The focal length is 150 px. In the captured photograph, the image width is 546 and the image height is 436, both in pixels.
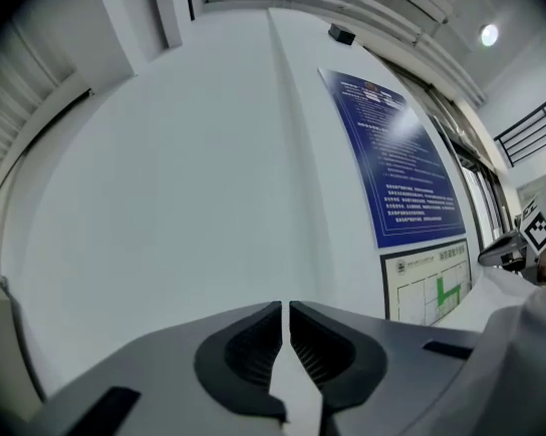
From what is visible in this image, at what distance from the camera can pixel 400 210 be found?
185mm

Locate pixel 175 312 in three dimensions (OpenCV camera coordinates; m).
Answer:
(-0.115, 0.106, 0.141)

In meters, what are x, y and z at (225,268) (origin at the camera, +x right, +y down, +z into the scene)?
(-0.053, 0.055, 0.159)

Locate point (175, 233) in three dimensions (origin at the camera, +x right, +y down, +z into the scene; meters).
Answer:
(-0.119, 0.017, 0.169)

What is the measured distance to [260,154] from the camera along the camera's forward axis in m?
0.204

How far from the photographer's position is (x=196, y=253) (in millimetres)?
163

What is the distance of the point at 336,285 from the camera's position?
0.154 metres

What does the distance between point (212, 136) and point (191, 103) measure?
4.77 inches

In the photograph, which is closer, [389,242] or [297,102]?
[389,242]

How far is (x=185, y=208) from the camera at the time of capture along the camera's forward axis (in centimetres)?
17.8

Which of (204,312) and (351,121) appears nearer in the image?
(204,312)

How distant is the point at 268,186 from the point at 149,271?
18.2 centimetres

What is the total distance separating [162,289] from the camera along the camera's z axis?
5.84 inches

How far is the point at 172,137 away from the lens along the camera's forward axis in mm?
214

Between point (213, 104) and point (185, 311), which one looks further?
point (213, 104)

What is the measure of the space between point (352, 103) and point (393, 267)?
1.055 ft

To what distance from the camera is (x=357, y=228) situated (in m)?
0.175

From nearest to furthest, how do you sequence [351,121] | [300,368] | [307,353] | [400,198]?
[307,353] < [300,368] < [400,198] < [351,121]

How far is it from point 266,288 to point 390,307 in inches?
6.57

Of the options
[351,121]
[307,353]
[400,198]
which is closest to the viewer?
[307,353]

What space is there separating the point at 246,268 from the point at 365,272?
144 mm

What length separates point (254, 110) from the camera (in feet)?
0.764

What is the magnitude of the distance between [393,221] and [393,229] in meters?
0.012
